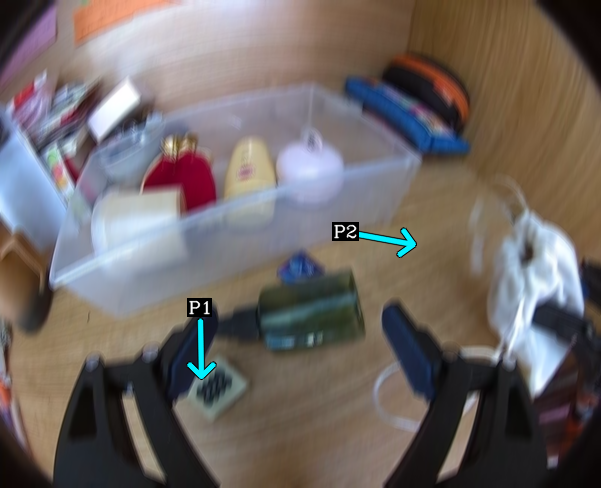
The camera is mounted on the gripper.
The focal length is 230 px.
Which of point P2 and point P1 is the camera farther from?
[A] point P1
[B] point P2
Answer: [B] point P2
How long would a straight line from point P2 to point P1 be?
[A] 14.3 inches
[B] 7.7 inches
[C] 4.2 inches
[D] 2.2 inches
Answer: [B] 7.7 inches
